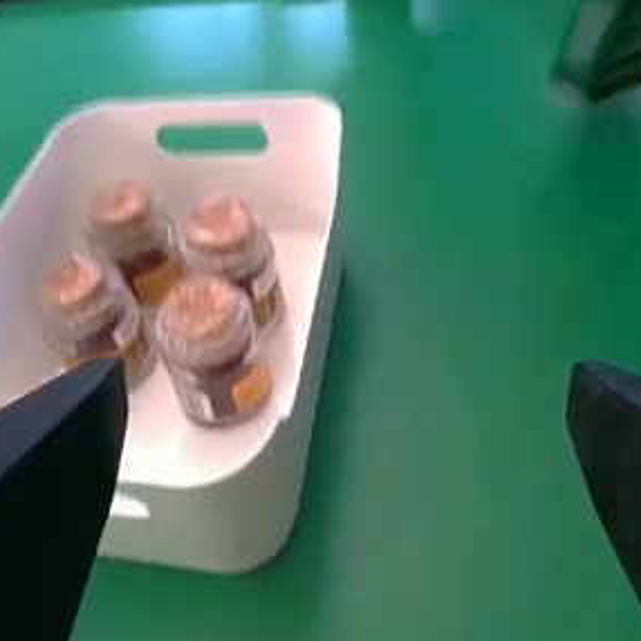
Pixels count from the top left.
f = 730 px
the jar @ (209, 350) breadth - 0.037 m.
